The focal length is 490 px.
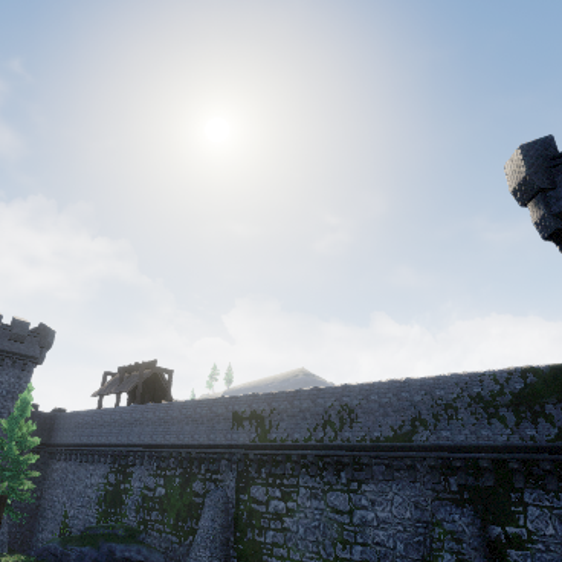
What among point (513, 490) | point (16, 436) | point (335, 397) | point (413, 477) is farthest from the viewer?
point (16, 436)

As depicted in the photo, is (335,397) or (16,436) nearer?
(335,397)

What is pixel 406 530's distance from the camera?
21995 millimetres

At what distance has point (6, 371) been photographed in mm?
40821

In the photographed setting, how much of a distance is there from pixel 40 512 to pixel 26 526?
1.63 m

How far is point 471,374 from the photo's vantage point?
21.2 m

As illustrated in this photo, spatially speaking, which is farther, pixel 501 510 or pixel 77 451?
pixel 77 451

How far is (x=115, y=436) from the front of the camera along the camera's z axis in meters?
37.3

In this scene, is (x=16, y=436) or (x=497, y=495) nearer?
(x=497, y=495)

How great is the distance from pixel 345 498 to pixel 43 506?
3122cm

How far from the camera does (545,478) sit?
19225 mm

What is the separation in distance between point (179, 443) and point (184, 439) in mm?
432

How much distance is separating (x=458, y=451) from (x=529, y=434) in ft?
8.64

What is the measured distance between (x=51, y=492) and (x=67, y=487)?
3.03m

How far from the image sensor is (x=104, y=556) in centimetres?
2747

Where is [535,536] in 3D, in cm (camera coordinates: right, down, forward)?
(796, 804, 1920)

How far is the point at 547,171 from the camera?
17.8m

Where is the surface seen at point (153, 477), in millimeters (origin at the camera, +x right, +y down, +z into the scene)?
(-8727, 12544, 33657)

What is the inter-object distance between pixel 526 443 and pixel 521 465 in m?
0.94

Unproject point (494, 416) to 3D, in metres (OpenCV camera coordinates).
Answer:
(7.42, 4.62, 20.34)

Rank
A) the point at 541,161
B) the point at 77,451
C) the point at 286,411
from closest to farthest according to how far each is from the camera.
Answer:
the point at 541,161, the point at 286,411, the point at 77,451

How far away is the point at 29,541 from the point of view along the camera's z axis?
139 feet

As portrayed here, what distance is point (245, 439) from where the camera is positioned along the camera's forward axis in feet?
93.1
